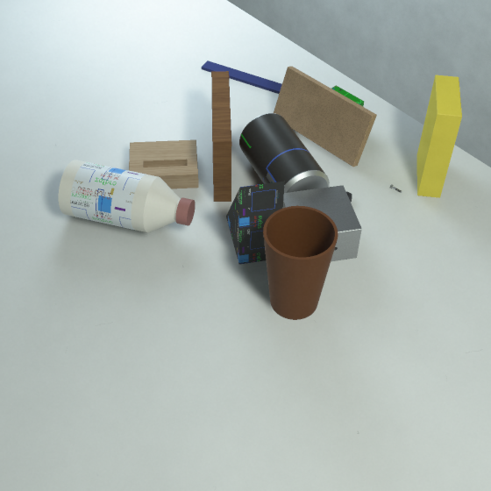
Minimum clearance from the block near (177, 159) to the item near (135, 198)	1.5 cm
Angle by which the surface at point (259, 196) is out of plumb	0°
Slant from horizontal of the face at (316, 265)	84°
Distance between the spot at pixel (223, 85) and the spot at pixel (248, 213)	20.6 cm
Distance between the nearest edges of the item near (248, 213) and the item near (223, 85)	2.3 cm
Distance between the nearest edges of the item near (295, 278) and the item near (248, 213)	2.6 cm
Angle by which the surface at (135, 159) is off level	0°
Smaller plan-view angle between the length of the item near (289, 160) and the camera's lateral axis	67°
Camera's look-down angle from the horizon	47°
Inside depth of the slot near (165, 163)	0.7 cm
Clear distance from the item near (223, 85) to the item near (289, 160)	1.1 cm
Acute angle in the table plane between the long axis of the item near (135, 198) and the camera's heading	75°
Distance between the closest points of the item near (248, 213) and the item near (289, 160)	1.1 cm
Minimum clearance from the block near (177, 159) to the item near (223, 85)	1.8 cm
